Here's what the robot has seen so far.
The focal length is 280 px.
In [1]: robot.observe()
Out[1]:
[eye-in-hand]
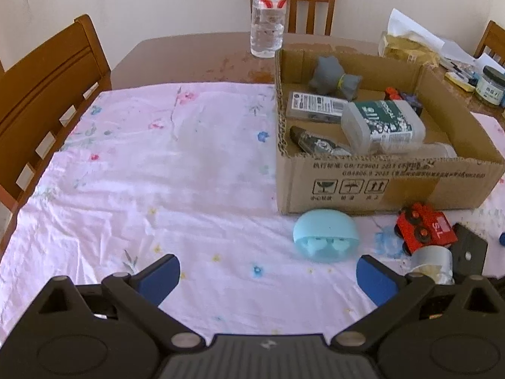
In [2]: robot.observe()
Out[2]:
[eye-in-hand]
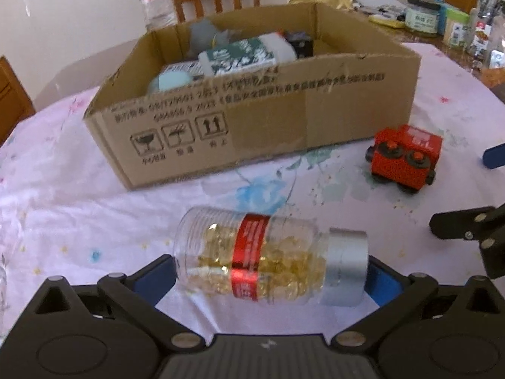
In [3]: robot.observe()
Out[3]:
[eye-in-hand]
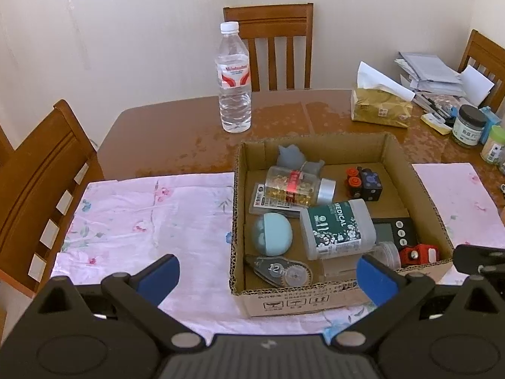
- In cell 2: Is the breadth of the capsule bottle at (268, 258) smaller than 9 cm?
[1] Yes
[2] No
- 1
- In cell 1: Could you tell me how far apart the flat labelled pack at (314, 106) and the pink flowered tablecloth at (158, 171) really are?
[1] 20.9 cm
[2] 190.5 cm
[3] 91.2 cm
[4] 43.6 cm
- 1
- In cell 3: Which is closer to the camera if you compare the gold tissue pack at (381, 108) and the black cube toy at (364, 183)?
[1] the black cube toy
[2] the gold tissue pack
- 1
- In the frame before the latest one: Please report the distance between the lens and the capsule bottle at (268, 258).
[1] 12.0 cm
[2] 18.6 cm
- 1
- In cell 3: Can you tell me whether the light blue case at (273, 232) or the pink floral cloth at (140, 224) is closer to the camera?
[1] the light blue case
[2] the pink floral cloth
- 1
